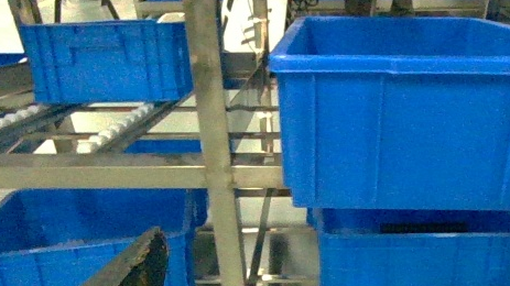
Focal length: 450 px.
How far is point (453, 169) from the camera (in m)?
0.474
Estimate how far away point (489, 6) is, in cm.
121.5
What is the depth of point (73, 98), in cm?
93.2
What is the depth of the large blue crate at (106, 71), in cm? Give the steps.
Real size ≈ 16.3 cm
Endpoints: (105, 22), (107, 101)
Size in the image = √((107 - 105)² + (101 - 22)²) = 79 px
Depth = focal length × real size / size in the image = 450 × 16.3 / 79 = 92.8 cm
